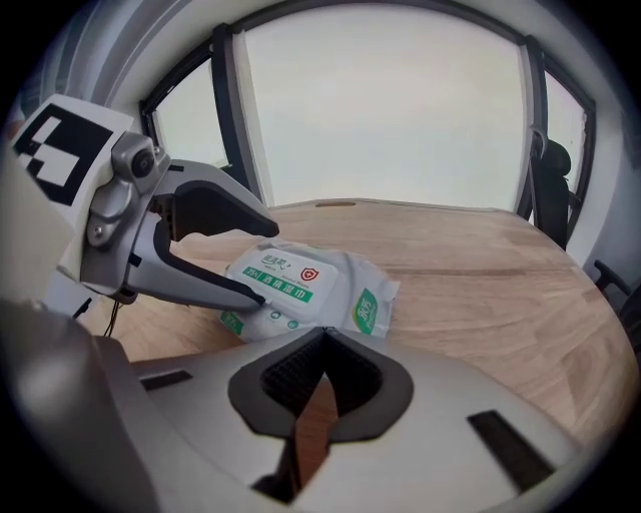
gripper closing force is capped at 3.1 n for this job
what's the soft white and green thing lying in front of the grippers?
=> a pack of wipes
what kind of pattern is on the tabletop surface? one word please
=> woodgrain
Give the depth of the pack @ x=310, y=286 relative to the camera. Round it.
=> About 0.13 metres
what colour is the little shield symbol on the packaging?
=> red
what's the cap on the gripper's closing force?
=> 3.1 n
